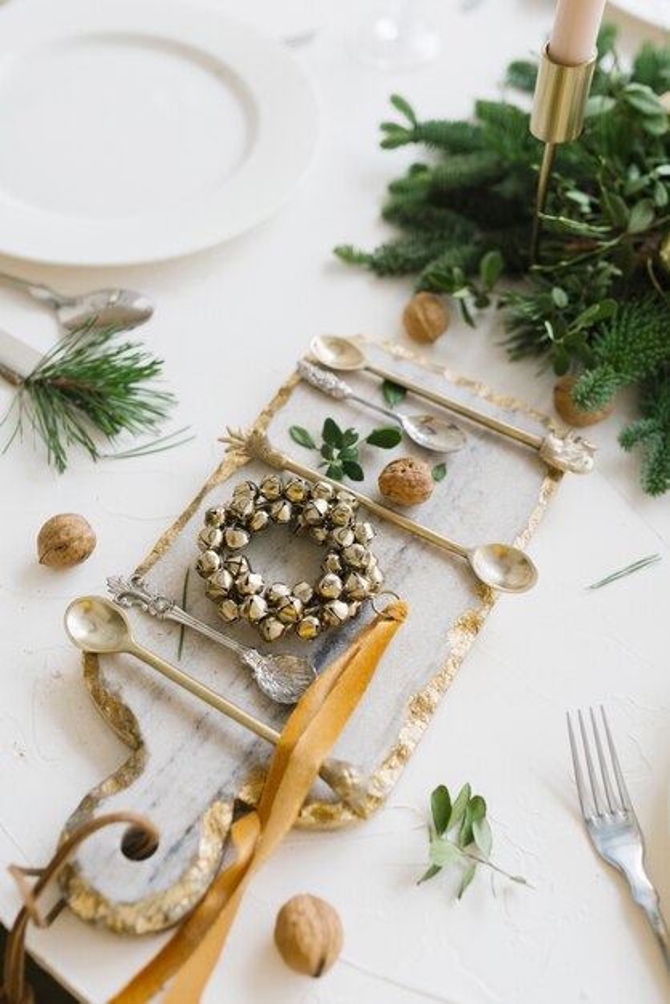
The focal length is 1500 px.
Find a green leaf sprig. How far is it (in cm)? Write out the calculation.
Location: (460, 836)
Endpoints: (444, 785), (472, 881)
Size in pixels = sqrt((472 - 444)^2 + (881 - 785)^2) = 100 px
Real size: about 4.4 cm
Distance = focal length * real size / size in pixels = 1500 * 4.4 / 100 = 66.0 cm
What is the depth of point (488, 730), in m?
0.700
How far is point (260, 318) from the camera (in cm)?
84.5
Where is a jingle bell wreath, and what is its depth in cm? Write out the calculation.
Location: (279, 597)
Endpoints: (199, 546), (380, 571)
Size in pixels = sqrt((380 - 199)^2 + (571 - 546)^2) = 183 px
Real size: about 8.6 cm
Distance = focal length * real size / size in pixels = 1500 * 8.6 / 183 = 70.5 cm
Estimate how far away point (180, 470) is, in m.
0.779
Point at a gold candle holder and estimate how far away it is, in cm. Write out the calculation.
Location: (556, 119)
Endpoints: (531, 260), (566, 66)
Size in pixels = sqrt((566 - 531)^2 + (260 - 66)^2) = 197 px
Real size: about 10.1 cm
Distance = focal length * real size / size in pixels = 1500 * 10.1 / 197 = 76.9 cm
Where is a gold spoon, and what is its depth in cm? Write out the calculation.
Location: (117, 639)
Endpoints: (69, 607), (371, 796)
Size in pixels = sqrt((371 - 69)^2 + (796 - 607)^2) = 356 px
Real size: about 16.4 cm
Distance = focal length * real size / size in pixels = 1500 * 16.4 / 356 = 69.1 cm
